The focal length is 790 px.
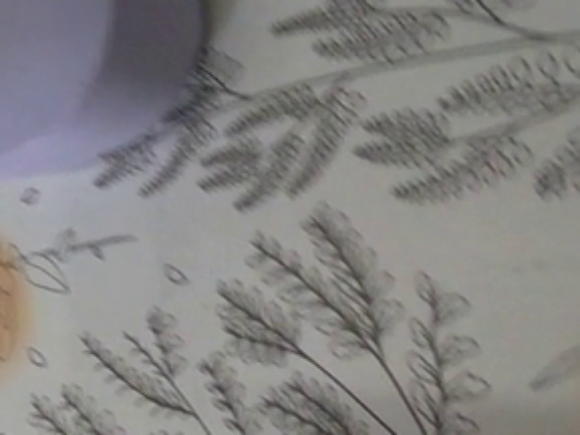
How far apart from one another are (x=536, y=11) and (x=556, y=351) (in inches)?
1.61

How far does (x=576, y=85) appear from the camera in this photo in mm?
94

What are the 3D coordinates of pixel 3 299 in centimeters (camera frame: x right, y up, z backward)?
(-5.5, -1.6, -14.8)

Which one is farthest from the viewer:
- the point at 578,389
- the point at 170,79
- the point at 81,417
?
the point at 81,417

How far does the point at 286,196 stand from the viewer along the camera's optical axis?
0.115m

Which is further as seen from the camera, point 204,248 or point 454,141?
point 204,248

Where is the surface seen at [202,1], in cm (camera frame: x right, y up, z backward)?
(-1.3, 3.3, -12.1)

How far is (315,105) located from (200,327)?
0.129 feet

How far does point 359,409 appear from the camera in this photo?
11.0 cm

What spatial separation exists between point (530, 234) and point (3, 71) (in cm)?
7.2

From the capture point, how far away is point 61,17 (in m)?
0.101

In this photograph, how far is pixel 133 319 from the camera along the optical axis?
131 millimetres

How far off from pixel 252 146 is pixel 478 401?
48 millimetres

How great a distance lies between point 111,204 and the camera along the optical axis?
132mm

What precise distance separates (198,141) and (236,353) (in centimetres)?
3.3

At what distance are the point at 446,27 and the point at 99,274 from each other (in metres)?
0.070

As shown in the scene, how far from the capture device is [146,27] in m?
0.105

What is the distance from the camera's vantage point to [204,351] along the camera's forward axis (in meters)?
0.123

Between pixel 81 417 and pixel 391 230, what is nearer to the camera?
pixel 391 230

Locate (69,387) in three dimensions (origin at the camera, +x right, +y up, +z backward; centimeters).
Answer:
(-4.0, -3.1, -13.9)

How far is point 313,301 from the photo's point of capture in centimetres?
11.3

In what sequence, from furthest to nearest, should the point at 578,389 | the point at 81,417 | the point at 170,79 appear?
the point at 81,417
the point at 170,79
the point at 578,389

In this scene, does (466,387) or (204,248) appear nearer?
(466,387)
